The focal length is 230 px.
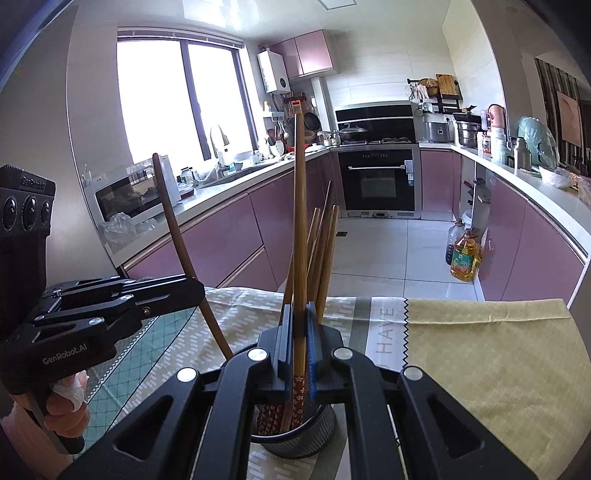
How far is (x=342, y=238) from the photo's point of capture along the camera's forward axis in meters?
2.071

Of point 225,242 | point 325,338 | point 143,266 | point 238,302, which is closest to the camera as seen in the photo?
point 325,338

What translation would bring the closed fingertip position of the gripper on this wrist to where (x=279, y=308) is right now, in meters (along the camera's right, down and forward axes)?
(-0.028, 0.042, 0.201)

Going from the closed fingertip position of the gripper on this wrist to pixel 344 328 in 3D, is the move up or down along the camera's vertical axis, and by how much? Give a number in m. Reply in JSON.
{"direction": "down", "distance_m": 0.059}

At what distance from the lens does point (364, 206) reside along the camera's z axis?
230.1cm

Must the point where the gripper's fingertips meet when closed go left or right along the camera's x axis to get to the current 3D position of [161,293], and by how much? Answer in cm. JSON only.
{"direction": "left", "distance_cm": 7.8}

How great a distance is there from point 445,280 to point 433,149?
1226 millimetres

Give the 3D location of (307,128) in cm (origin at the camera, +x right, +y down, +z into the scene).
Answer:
(12.6, -153.1, 242.0)

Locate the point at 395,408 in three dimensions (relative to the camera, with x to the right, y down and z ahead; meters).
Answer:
(0.035, 0.054, 0.061)

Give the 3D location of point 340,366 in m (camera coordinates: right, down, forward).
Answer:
(0.016, 0.040, 0.074)

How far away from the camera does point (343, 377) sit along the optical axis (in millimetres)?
71

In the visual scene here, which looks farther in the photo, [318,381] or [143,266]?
[143,266]

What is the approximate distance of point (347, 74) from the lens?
1973mm

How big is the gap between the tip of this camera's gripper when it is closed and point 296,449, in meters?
0.123

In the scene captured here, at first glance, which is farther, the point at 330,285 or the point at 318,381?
the point at 330,285

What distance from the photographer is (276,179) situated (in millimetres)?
1356

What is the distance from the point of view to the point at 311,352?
8.2 cm

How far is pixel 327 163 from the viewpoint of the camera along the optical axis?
212.1cm

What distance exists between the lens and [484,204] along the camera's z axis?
3.529 feet

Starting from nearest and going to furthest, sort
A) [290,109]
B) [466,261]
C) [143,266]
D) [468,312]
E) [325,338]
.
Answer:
1. [325,338]
2. [468,312]
3. [143,266]
4. [466,261]
5. [290,109]

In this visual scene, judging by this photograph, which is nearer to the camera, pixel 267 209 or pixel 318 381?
pixel 318 381

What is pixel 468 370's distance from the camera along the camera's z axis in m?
0.177

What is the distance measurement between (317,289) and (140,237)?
0.706 m

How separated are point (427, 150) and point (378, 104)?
32.09 inches

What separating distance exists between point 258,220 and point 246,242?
156 mm

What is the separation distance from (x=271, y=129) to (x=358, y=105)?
3.398 ft

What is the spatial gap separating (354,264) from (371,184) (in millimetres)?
962
